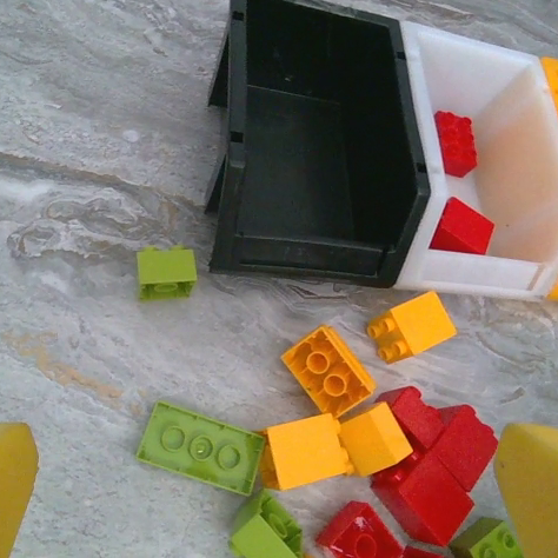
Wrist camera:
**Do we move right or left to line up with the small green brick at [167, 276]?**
For the small green brick at [167, 276], it's left.

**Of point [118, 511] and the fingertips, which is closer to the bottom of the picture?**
Point [118, 511] is nearer the bottom of the picture than the fingertips.

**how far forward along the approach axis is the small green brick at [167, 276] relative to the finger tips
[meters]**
0.161 meters in the pointing direction.

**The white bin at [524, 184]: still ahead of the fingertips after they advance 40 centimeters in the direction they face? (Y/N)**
N

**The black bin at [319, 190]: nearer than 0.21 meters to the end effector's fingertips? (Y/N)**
N

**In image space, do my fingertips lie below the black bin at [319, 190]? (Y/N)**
Y.

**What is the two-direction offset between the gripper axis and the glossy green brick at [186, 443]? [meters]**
Move the gripper 0.042 meters left and 0.117 meters down.

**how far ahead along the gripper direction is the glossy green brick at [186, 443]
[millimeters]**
The glossy green brick at [186, 443]: 116 millimeters.

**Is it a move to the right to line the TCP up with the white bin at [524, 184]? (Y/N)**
Y

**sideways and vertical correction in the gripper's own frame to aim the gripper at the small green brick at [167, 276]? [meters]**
To line the gripper up with the small green brick at [167, 276] in its own frame, it should move 0.053 meters left and 0.038 meters down.

